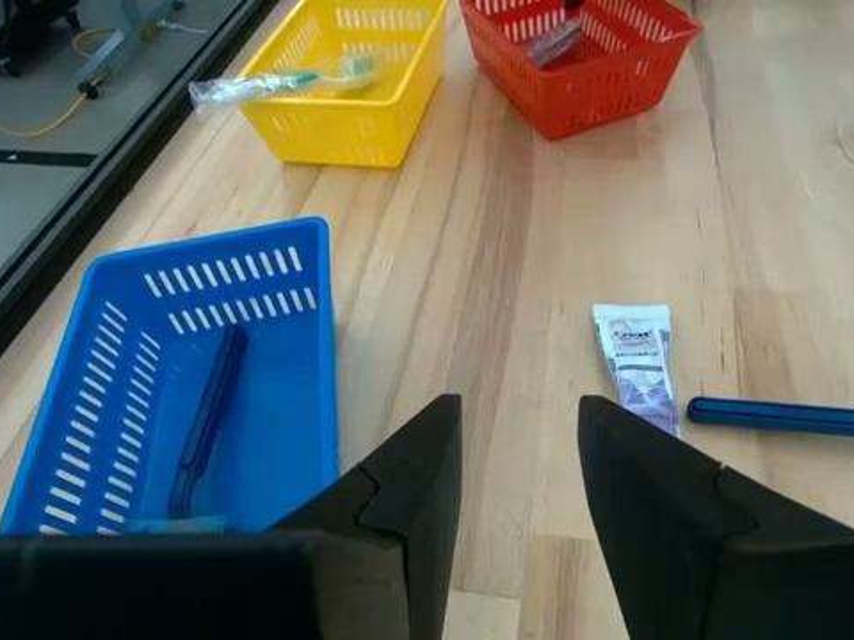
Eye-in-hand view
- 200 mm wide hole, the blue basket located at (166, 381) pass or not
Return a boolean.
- True
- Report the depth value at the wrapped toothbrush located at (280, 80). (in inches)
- 14.0 in
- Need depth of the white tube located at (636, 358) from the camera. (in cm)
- 25.9 cm
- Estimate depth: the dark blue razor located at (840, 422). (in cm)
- 23.5 cm
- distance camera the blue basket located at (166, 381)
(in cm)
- 28.5 cm
